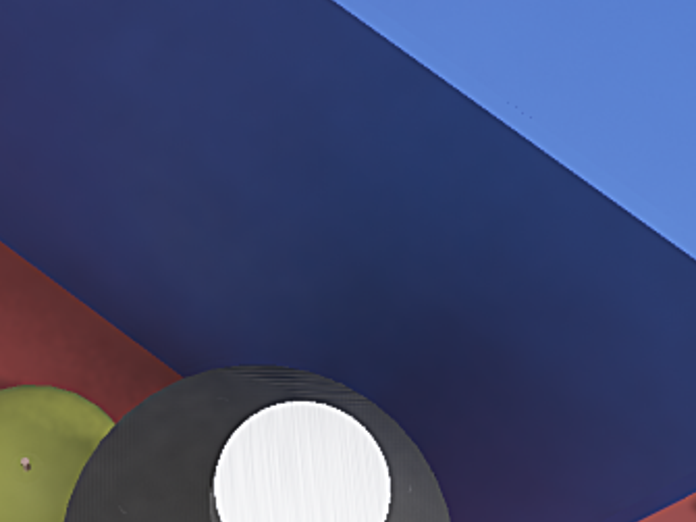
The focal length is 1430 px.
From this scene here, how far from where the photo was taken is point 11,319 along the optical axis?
22.17 inches

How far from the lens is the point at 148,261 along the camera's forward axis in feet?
1.552

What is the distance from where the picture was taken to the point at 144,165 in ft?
1.329

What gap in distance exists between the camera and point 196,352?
52.5cm

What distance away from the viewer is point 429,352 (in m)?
0.384

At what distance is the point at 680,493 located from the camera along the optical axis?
364 millimetres
